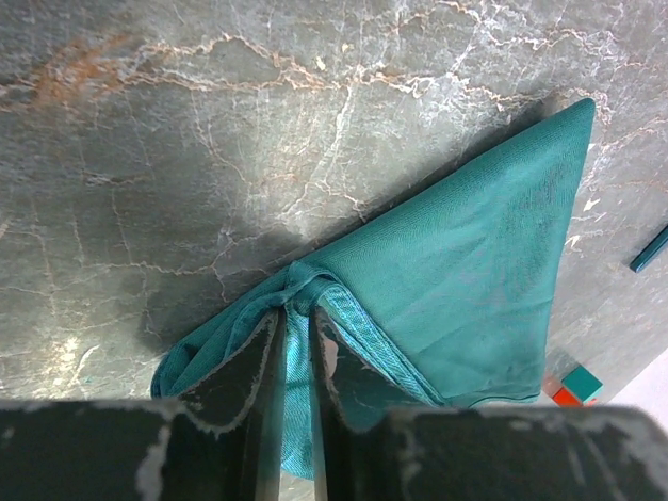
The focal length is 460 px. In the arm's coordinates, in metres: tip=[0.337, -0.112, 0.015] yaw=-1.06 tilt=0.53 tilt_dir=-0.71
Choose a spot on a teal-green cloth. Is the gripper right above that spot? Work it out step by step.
Teal-green cloth: at (430, 285)
Going straight down, the gripper lands at: (285, 301)
Offset right in the picture ~ 0.065 m
Offset up in the picture ~ -0.021 m (measured in the arm's xy plane; from this camera angle, the point appears above the landing spot)
Picture right, in the arm's axes = (cos(yaw), sin(yaw)) = (cos(-1.06), sin(-1.06)) = (0.489, -0.872)
Picture up, in the arm's axes = (-sin(yaw), cos(yaw)) = (0.872, 0.489)
Move = offset right * picture right + offset up * picture up = 0.065 * (0.489, -0.872) + (-0.021) * (0.872, 0.489) = (0.013, -0.067) m
Target = tip + move = (0.337, -0.112) + (0.013, -0.067) = (0.350, -0.179) m
Distance to move = sqrt(0.013**2 + (-0.067)**2) = 0.068 m
Lined up (within 0.02 m)? 0.068 >= 0.02, so no
